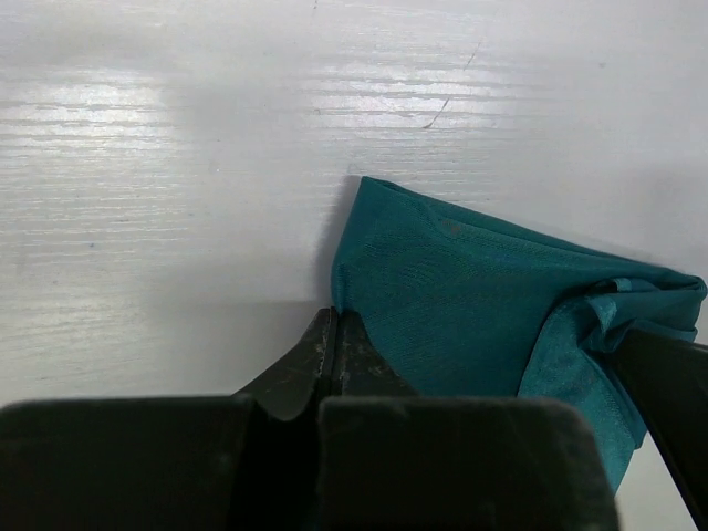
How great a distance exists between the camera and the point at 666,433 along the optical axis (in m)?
0.156

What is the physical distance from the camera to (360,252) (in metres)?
0.145

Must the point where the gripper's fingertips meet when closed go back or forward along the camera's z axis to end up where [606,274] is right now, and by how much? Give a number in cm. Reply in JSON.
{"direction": "forward", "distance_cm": 2.1}

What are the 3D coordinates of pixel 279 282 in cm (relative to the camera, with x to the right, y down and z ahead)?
(-2.6, 0.4, 14.4)

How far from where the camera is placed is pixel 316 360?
9.7cm

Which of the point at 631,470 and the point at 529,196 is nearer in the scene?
the point at 529,196

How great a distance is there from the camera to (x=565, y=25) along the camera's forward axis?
5.63 inches

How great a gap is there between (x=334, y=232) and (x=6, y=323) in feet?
0.334

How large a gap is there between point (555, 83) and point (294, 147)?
0.093 m

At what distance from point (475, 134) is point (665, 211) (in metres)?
0.097

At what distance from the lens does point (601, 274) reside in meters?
0.169

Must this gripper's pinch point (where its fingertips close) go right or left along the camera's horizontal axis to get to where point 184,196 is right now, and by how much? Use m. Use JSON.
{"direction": "left", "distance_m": 0.046}

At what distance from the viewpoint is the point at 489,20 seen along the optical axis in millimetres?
136

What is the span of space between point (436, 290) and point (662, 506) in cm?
21.0

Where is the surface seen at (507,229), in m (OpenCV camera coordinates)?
(0.055, -0.015, 0.158)

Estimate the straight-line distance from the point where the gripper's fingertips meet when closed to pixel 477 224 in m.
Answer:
0.059

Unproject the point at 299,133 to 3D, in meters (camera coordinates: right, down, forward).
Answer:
(-0.018, -0.042, 0.132)

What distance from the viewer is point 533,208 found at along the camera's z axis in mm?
161

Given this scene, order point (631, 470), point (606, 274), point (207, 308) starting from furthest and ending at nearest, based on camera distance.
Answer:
point (631, 470) > point (606, 274) > point (207, 308)

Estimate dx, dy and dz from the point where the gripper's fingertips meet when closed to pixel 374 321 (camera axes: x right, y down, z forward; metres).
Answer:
(0.012, 0.002, 0.006)

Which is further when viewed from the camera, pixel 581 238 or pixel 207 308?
pixel 581 238

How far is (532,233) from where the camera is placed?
162 millimetres

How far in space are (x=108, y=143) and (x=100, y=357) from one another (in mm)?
67

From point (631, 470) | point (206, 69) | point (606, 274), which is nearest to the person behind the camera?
point (206, 69)

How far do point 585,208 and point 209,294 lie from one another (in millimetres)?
143

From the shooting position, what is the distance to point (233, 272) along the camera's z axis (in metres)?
0.139
